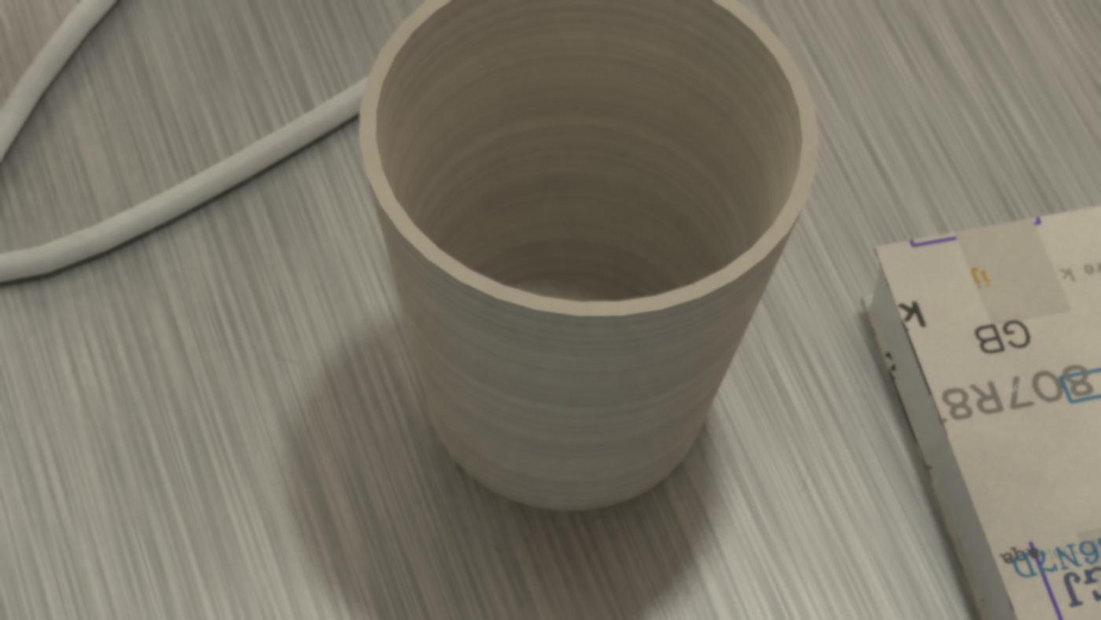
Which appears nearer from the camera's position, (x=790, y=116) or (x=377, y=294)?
(x=790, y=116)

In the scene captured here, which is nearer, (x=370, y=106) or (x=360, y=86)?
(x=370, y=106)

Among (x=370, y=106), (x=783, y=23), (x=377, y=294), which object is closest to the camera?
(x=370, y=106)

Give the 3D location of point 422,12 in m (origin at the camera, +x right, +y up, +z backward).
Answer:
(-0.024, 0.056, -0.487)

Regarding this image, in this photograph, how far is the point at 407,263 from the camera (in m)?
0.467

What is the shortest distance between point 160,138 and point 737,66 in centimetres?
14.9

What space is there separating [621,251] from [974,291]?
2.93 inches

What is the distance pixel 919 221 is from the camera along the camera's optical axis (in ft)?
1.890

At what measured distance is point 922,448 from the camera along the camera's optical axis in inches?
21.33

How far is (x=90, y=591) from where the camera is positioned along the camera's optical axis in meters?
0.516

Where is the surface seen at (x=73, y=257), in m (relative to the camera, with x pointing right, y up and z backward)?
(-0.102, 0.011, -0.557)

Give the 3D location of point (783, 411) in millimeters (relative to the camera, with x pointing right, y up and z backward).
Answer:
(49, -21, -547)

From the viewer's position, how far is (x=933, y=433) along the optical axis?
1.757 feet

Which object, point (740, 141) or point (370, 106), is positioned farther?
point (740, 141)

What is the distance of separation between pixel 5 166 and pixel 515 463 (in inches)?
5.61

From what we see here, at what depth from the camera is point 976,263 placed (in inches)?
21.49

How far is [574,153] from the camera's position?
1.744 ft

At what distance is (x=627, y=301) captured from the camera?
1.482 feet

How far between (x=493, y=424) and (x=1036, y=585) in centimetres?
11.0

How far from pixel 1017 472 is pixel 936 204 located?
3.28 inches

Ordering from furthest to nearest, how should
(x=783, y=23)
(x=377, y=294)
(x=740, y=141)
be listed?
(x=783, y=23), (x=377, y=294), (x=740, y=141)

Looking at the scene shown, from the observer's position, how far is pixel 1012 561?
50.6 centimetres

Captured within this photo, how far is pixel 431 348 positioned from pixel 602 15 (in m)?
0.073
